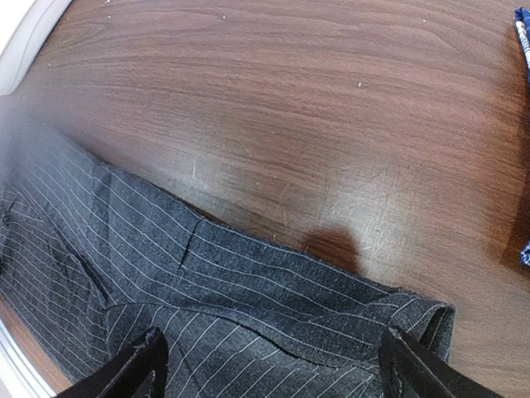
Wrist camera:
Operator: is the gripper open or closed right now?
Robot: it's open
Operator: Tell me whether the spot at column 249, row 290 sits left of the fingers. Return JSON.
Robot: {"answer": true}
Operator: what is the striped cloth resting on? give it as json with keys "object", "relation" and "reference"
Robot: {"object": "striped cloth", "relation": "on", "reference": "brown wood-grain surface"}
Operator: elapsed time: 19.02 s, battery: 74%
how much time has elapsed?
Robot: 19.02 s
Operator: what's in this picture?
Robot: a dark pinstriped piece of fabric lies crumpled on a brown wood-grain surface, with two black gripper fingers at the bottom edge and bits of a white object and a blue object at the sides.
Operator: Give the along-axis distance from the fingertip plane to the spot at column 249, row 290. In millimeters, please. A rough figure will do. Return JSON.
Robot: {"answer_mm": 71}
